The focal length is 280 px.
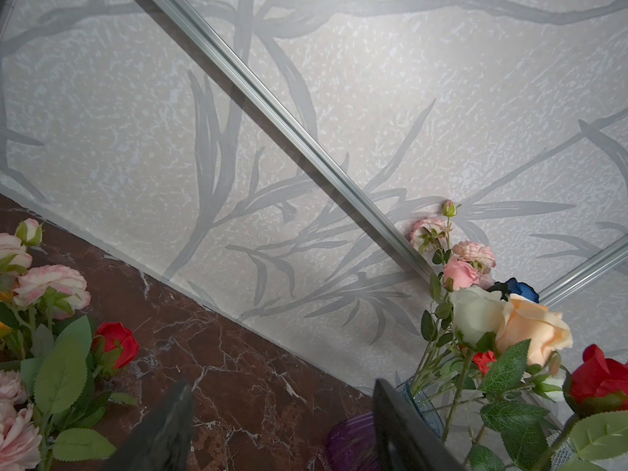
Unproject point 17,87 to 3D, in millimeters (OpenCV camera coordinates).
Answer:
(-442, -207, 363)

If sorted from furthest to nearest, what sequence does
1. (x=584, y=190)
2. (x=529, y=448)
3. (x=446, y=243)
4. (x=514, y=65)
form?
(x=584, y=190)
(x=446, y=243)
(x=514, y=65)
(x=529, y=448)

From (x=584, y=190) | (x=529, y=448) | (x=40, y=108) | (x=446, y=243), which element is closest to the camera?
(x=529, y=448)

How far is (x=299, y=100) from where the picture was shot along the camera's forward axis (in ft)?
1.554

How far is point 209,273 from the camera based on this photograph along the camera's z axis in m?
0.596

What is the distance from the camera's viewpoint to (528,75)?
54.3 cm

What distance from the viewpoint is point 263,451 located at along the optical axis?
1.545ft

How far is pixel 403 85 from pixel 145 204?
50.8cm

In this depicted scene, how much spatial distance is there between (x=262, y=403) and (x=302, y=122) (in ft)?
1.663

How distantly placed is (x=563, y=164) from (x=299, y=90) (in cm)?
58.5

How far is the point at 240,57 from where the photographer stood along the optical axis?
421 mm

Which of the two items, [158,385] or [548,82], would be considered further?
[548,82]

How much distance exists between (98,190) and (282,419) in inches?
21.32

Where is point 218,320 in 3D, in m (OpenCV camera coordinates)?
(-0.214, 0.176, 0.592)

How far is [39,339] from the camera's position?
267 mm

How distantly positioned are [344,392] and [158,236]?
639mm

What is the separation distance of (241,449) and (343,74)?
60.2cm

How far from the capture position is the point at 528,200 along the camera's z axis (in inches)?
27.00

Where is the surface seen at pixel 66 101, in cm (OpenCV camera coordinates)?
(-38.5, -19.5, 38.8)

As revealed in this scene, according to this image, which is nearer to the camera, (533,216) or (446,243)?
(446,243)

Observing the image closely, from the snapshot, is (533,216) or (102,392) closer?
(102,392)

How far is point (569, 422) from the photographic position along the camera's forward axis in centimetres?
26.8

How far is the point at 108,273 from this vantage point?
45.1 centimetres
